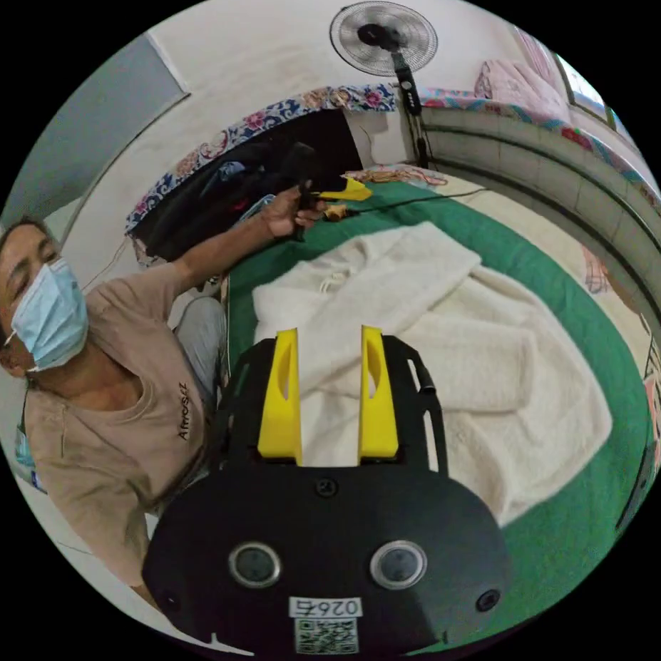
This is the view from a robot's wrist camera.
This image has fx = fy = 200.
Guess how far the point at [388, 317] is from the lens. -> 32.1 centimetres.
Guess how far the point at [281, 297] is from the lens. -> 41.2 centimetres.
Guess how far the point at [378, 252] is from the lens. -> 41.7 centimetres.
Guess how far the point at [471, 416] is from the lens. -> 20.1 centimetres.
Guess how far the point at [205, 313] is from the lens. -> 51.7 centimetres.
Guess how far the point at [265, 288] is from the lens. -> 44.3 centimetres.
